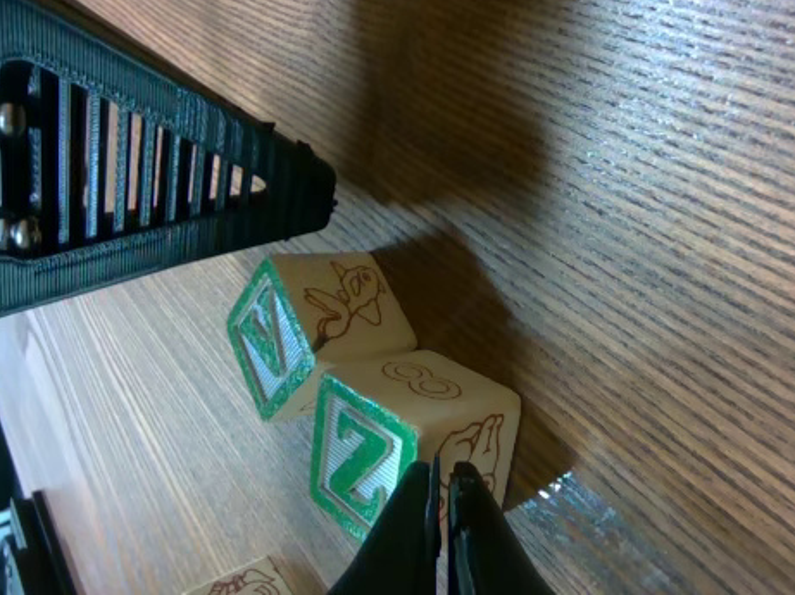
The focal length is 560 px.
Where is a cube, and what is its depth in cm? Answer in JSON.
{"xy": [316, 316], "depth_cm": 12.3}
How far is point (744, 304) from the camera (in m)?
0.09
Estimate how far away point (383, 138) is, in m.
0.14
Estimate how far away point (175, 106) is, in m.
0.11
